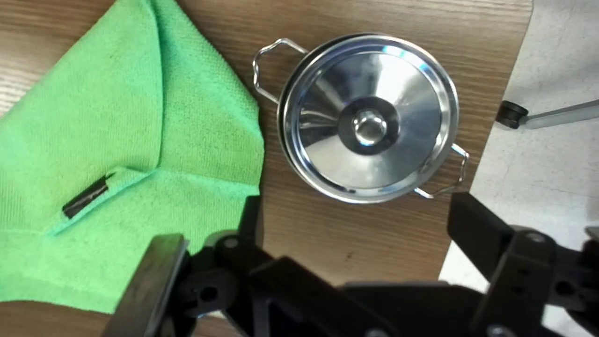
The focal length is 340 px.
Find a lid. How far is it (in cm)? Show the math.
Location: (398, 161)
Endpoints: (319, 191), (415, 44)
Size in the image = √((415 − 319)² + (191 − 44)²) = 176 px
Physical size ≈ 11.3 cm
Distance from the camera = focal length × physical size / size in the image = 340 × 11.3 / 176 = 21.8 cm
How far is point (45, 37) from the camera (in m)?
0.26
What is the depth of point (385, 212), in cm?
25.8
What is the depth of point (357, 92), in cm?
22.3
